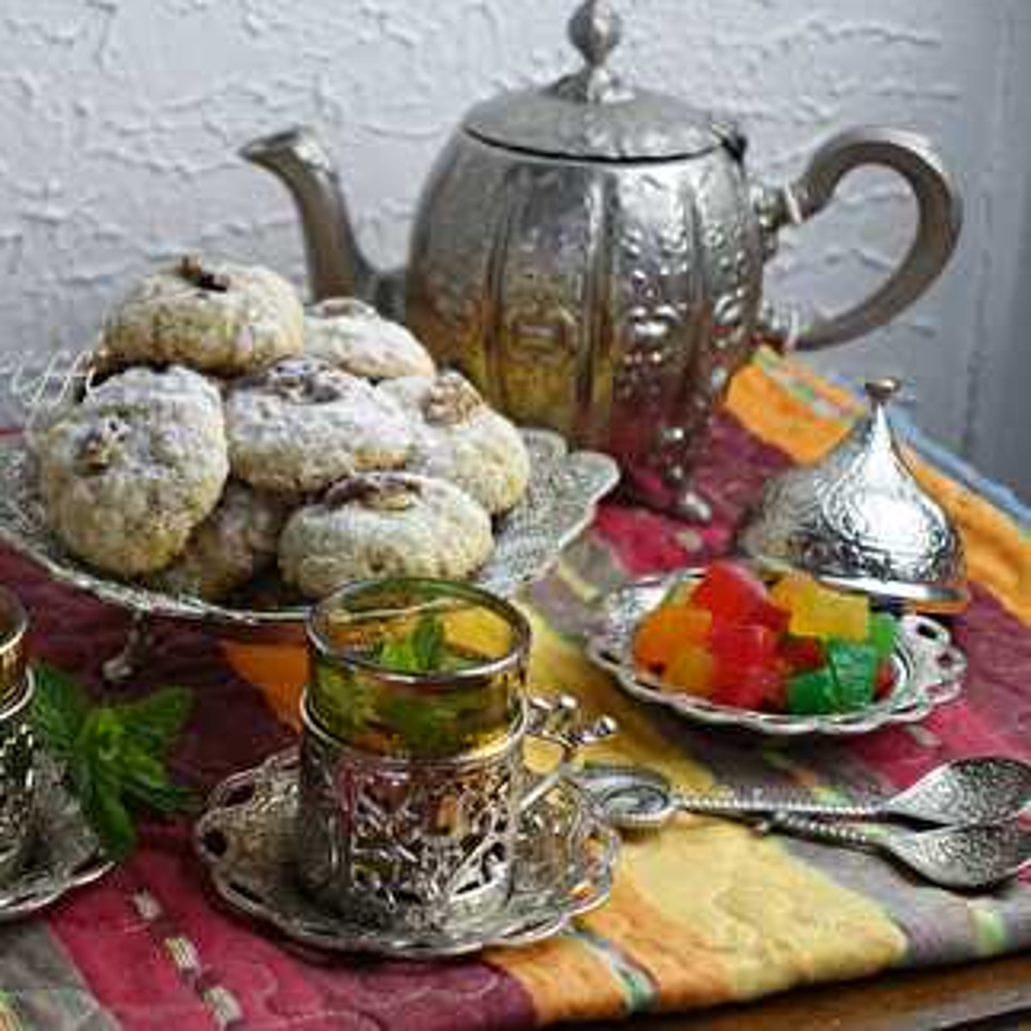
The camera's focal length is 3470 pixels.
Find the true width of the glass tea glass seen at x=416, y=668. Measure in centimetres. around 6 cm
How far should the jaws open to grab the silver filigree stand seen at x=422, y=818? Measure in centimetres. around 9 cm
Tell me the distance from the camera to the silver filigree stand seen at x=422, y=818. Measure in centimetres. around 92 cm
